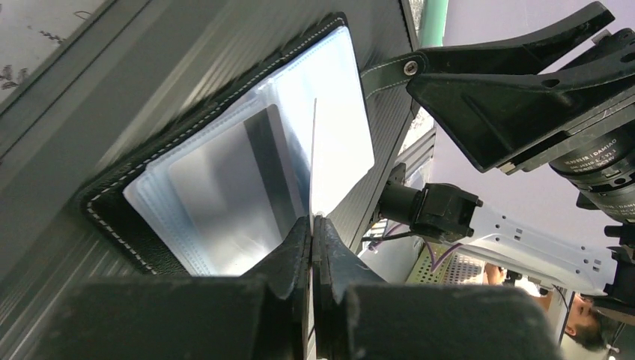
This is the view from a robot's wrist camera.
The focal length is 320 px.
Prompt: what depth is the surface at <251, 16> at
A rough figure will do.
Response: 13 cm

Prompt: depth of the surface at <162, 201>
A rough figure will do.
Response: 11 cm

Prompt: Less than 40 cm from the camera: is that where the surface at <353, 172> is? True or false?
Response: true

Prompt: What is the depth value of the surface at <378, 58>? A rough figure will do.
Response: 23 cm

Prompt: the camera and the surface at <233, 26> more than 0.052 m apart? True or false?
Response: true

